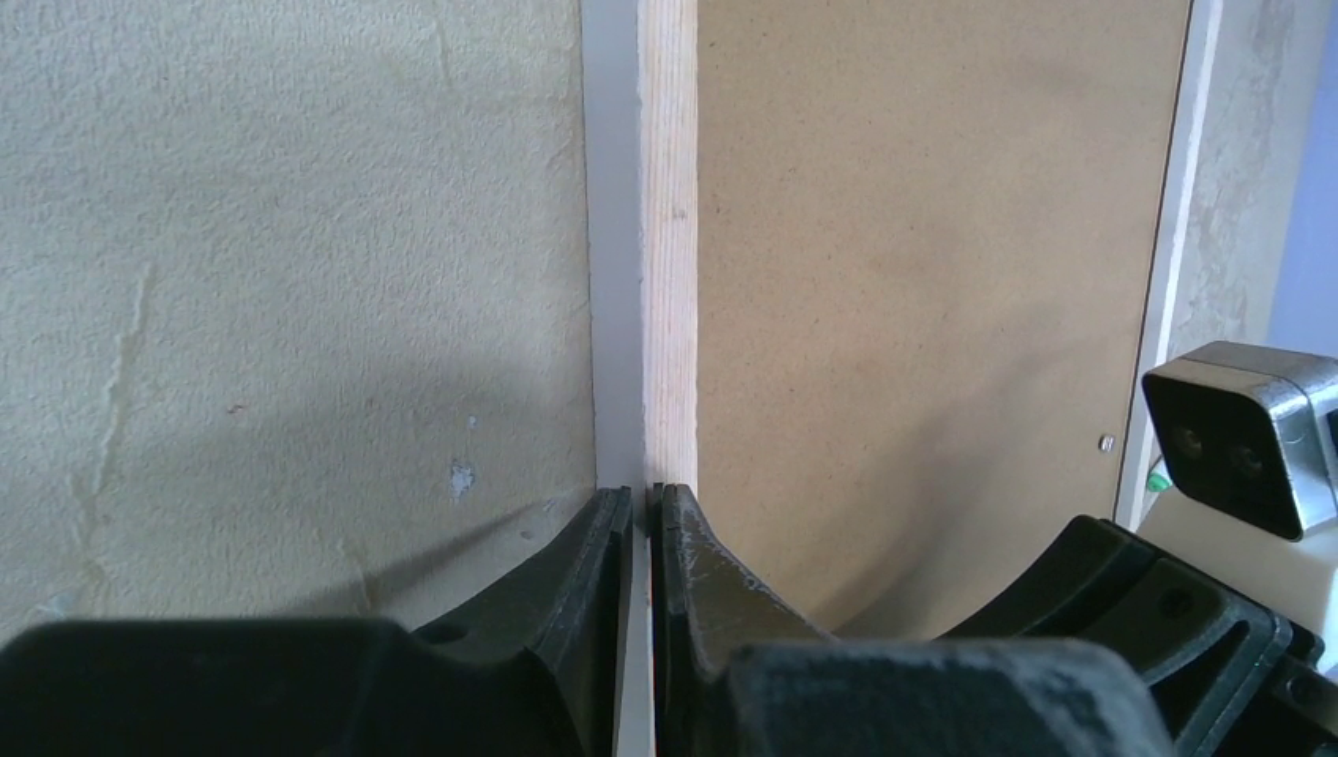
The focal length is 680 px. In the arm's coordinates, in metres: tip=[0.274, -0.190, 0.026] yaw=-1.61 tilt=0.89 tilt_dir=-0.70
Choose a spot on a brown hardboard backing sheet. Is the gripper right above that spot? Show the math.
Brown hardboard backing sheet: at (936, 133)
Where the gripper would land: (601, 479)
Offset right in the image ≈ 0.127 m
Offset up in the image ≈ 0.095 m
Image right, in the arm's axes = (cos(yaw), sin(yaw)) = (cos(-1.61), sin(-1.61)) = (-0.039, -0.999)
Image up, in the arm's axes = (-sin(yaw), cos(yaw)) = (0.999, -0.039)
Move = offset right × image right + offset up × image up = 0.127 × (-0.039, -0.999) + 0.095 × (0.999, -0.039) = (0.090, -0.131) m
New position = tip + move = (0.274, -0.190) + (0.090, -0.131) = (0.364, -0.321) m
Distance to move = √(0.090² + (-0.131)²) = 0.159 m
Lined up (within 0.02 m)? 0.159 ≥ 0.02, so no
